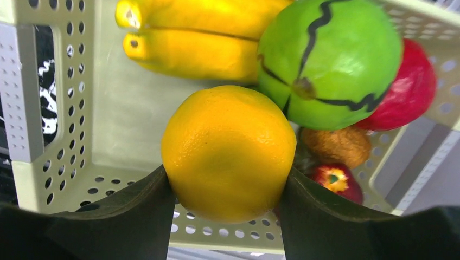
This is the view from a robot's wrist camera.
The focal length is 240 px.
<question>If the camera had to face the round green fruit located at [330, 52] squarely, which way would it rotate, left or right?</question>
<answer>Right</answer>
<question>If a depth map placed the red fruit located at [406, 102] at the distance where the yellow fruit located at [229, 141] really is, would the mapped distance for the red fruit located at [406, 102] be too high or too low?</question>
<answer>Too low</answer>
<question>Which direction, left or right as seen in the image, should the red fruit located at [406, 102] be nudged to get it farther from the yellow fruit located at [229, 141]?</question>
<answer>Right</answer>
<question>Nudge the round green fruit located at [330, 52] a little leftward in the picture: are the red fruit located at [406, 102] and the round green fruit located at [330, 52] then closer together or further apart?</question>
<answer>Further apart</answer>
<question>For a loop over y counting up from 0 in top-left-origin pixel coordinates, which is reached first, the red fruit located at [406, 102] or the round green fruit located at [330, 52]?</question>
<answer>The round green fruit</answer>
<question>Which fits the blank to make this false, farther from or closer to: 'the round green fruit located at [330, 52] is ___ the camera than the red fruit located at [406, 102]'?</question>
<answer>Farther from</answer>
